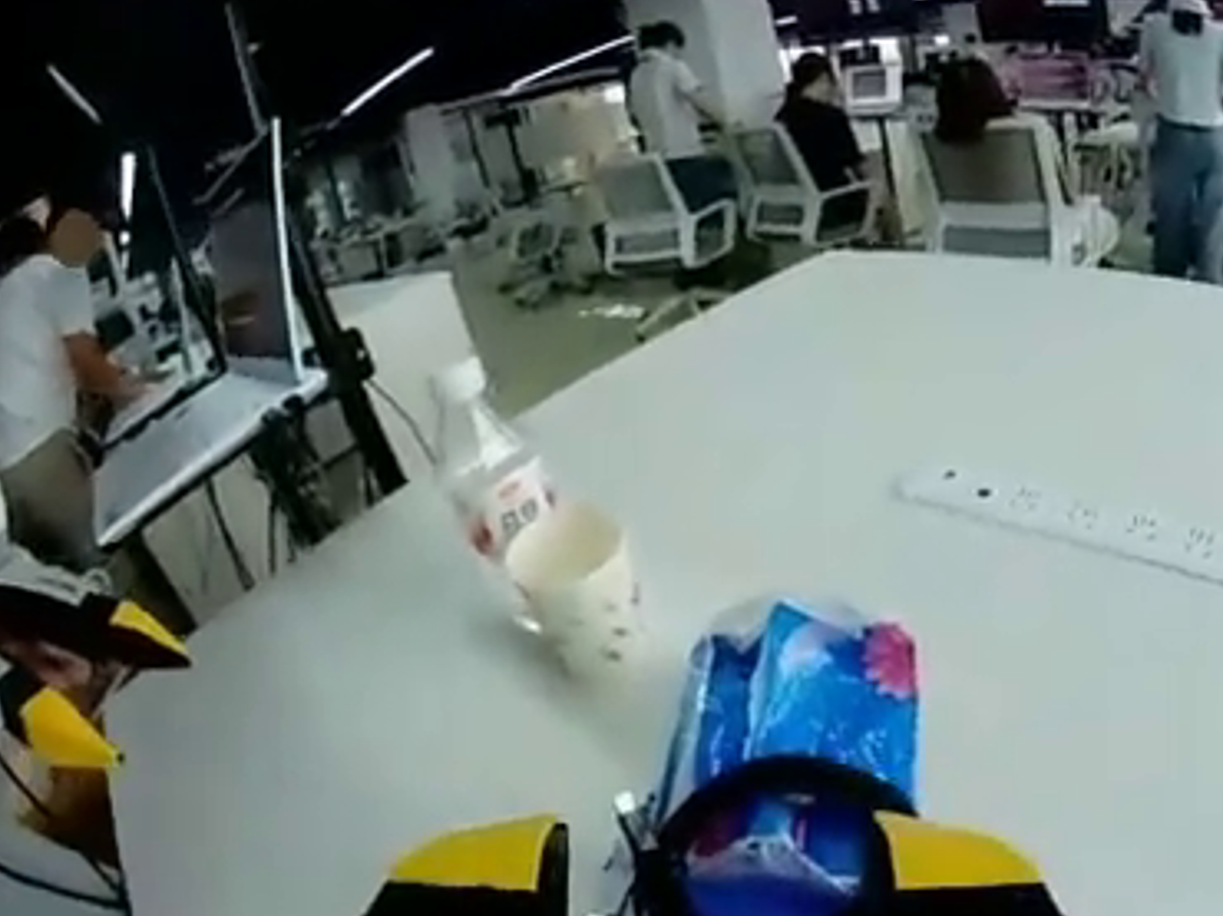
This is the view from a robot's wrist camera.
Carrying the white power strip to the paper cup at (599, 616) means a horizontal move to the left in the frame.
From the camera's view, relative to the white power strip, the bottle is on the left.
